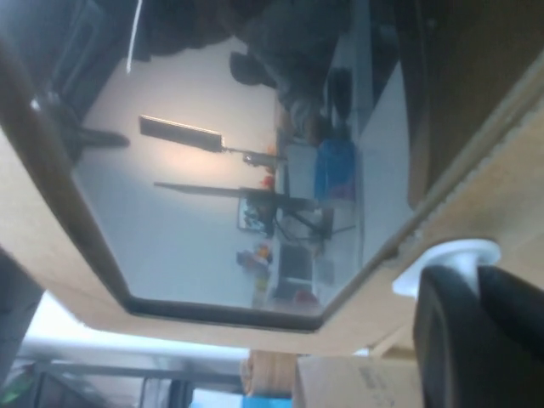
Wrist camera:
the surface at (465, 353) to the surface at (508, 358) straight line - 0.5 cm
range the surface at (533, 355) to the surface at (458, 265) - 5.0 cm
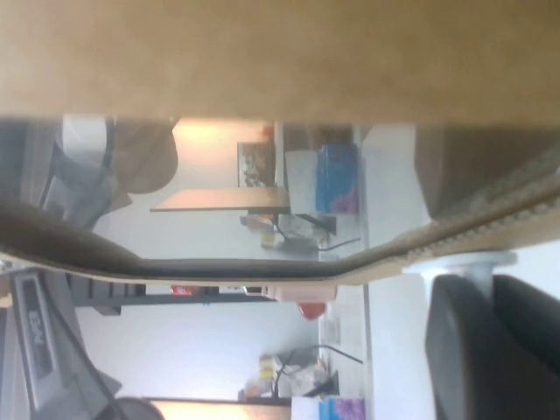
the surface at (521, 293) to the surface at (505, 371) straight line - 4.2 cm
range the surface at (410, 347) to the surface at (490, 309) - 63.4 cm
